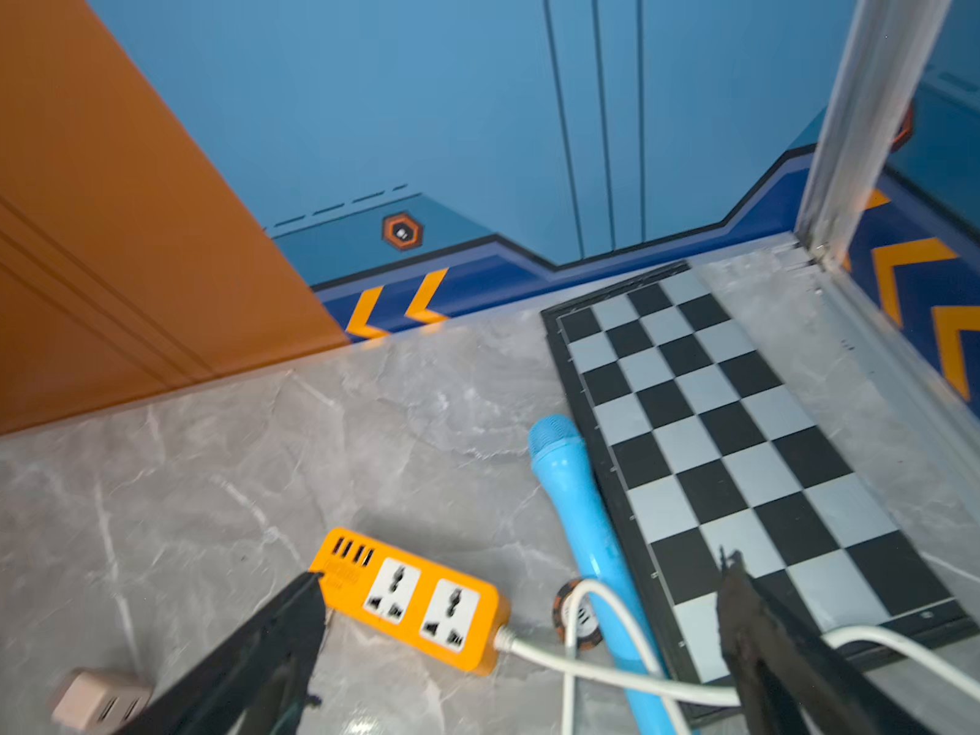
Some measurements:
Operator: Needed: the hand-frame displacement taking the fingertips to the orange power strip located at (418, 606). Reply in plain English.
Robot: Using the gripper's own axes, the move from the fingertips to the orange power strip located at (418, 606) is 7.6 cm left, 18.8 cm down and 12.5 cm forward.
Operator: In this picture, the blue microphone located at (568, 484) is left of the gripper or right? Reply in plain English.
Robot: From the hand's current position, the blue microphone located at (568, 484) is to the right.
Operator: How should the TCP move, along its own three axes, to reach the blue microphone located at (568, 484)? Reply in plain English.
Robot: Measured from the fingertips in the gripper's frame, the blue microphone located at (568, 484) lies 3.2 cm right, 13.0 cm down and 17.6 cm forward.
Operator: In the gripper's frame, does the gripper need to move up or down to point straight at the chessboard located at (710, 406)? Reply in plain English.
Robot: In gripper coordinates, the vertical direction toward the chessboard located at (710, 406) is down.
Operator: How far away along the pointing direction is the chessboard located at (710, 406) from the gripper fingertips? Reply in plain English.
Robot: The remaining forward travel before the fingers are even with the chessboard located at (710, 406) is 21.0 cm.
